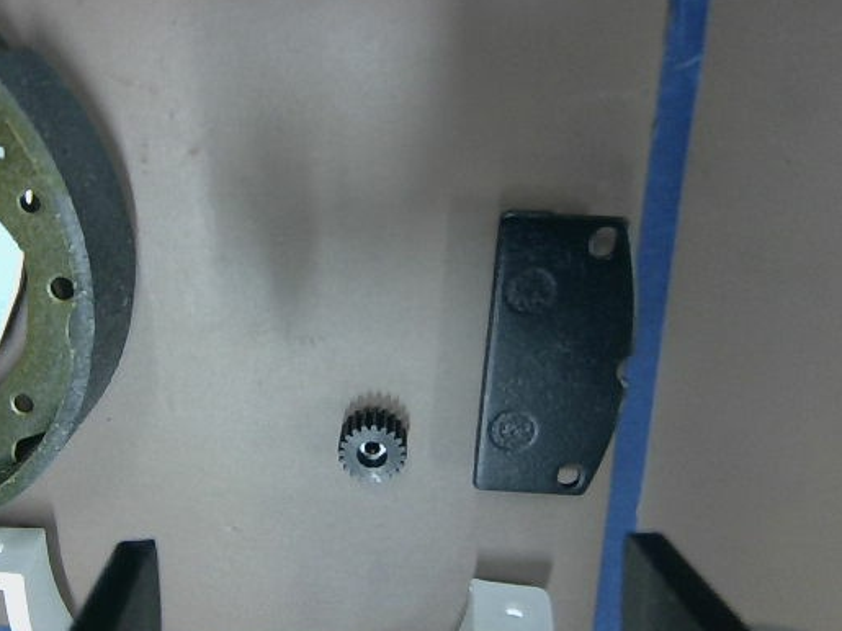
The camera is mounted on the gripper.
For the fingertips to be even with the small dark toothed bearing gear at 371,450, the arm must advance 8.1 centimeters.
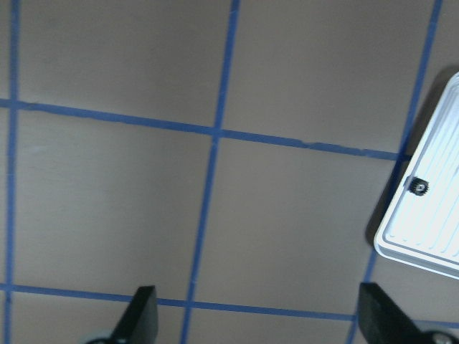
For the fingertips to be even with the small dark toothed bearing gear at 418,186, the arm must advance 27.8 centimeters.
